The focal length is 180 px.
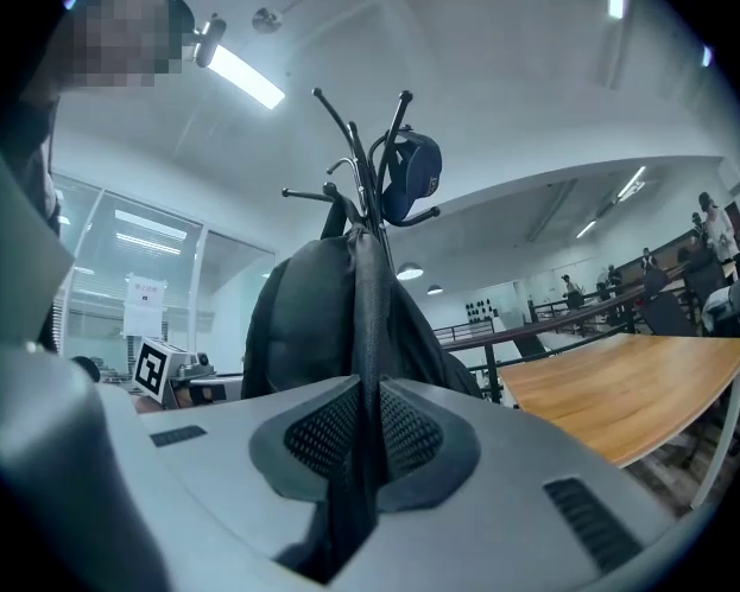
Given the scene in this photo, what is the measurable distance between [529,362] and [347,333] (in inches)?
58.28

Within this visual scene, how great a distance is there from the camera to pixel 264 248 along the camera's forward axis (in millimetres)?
2067

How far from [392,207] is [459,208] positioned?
1544mm

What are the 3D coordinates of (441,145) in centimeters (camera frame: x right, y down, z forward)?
(76.6, -161.6, 150.2)

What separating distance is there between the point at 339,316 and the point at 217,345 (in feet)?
7.831

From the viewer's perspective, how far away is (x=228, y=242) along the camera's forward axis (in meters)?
1.680

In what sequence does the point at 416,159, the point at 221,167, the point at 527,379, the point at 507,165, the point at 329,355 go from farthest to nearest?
the point at 221,167
the point at 507,165
the point at 527,379
the point at 416,159
the point at 329,355

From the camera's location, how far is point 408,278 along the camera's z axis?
3.410 m

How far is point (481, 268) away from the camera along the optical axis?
5.162 meters

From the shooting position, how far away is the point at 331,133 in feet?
5.388

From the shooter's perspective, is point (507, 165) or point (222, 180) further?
point (222, 180)

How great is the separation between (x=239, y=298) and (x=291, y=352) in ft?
7.745

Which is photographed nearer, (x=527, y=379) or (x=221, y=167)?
(x=527, y=379)

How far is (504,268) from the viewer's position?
503.6cm

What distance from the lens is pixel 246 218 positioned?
184.5 cm

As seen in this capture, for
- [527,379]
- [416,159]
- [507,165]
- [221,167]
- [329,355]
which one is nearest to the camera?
[329,355]

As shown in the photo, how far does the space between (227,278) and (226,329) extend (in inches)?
23.74

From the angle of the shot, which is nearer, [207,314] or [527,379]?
[527,379]

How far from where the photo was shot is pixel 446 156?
1.468m

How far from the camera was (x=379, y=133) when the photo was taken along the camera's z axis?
1761mm

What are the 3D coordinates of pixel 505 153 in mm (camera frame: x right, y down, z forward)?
(1263, -1317, 1150)

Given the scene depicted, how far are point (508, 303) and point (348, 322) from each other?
24.196 ft

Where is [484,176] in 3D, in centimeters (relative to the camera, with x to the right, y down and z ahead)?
(102.1, -106.6, 125.9)
